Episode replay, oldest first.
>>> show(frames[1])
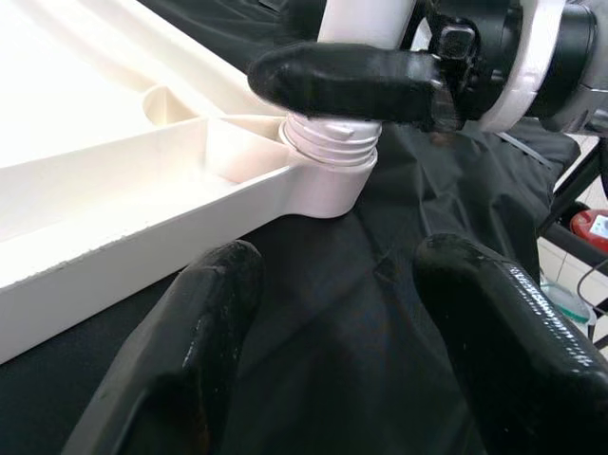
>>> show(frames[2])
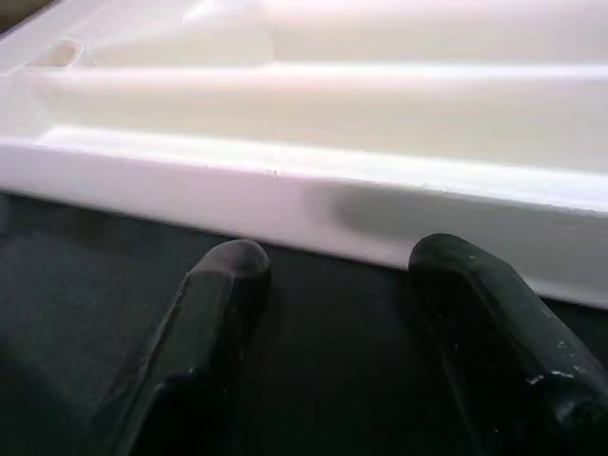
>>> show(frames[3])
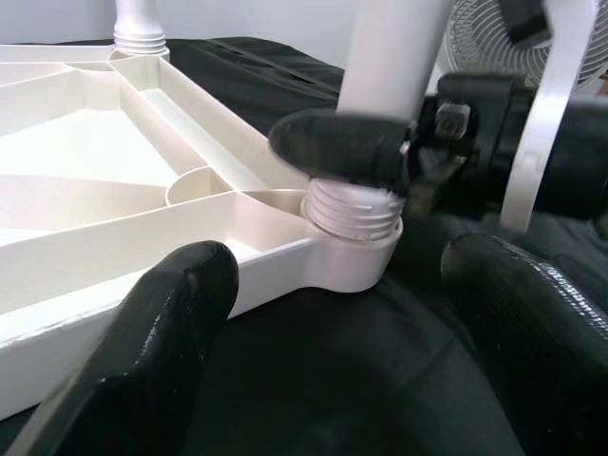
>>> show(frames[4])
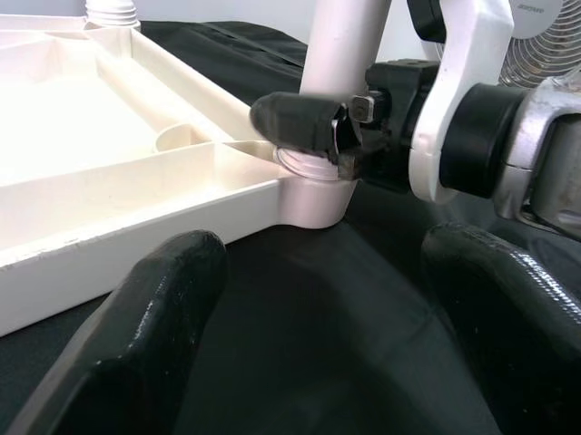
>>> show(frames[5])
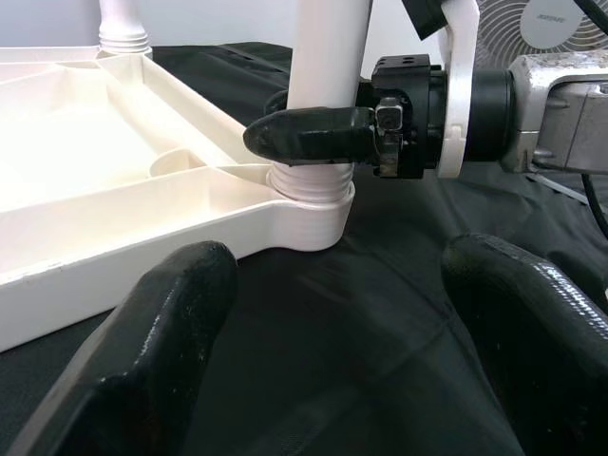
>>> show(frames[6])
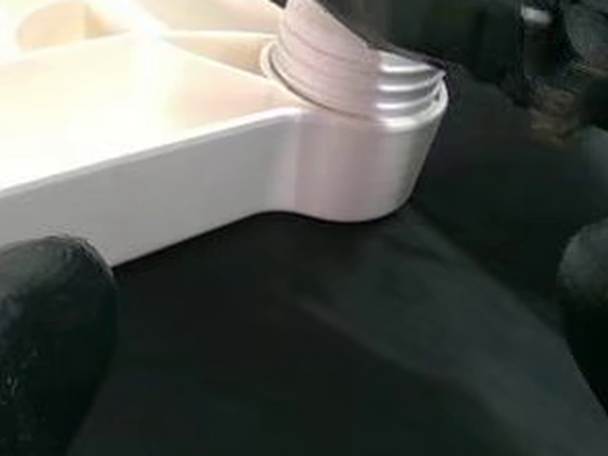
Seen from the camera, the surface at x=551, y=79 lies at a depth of 15.9 cm.
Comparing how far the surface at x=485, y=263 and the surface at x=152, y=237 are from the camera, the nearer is the surface at x=152, y=237.
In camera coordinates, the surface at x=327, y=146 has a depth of 22.3 cm.
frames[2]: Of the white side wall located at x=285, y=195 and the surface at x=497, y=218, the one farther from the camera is the white side wall located at x=285, y=195.
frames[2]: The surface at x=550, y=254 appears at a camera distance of 7.7 cm.
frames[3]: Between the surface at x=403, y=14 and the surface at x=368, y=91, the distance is 2.7 cm.
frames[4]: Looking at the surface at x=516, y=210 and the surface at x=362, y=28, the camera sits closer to the surface at x=516, y=210.
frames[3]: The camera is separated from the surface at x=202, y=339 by 7.8 cm.
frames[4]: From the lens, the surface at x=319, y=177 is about 20.8 cm away.
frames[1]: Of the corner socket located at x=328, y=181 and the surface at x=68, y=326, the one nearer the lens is the surface at x=68, y=326.
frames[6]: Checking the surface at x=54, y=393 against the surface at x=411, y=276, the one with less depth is the surface at x=54, y=393.
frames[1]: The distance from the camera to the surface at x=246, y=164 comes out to 19.0 cm.
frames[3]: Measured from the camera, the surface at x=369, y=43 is 13.9 cm away.
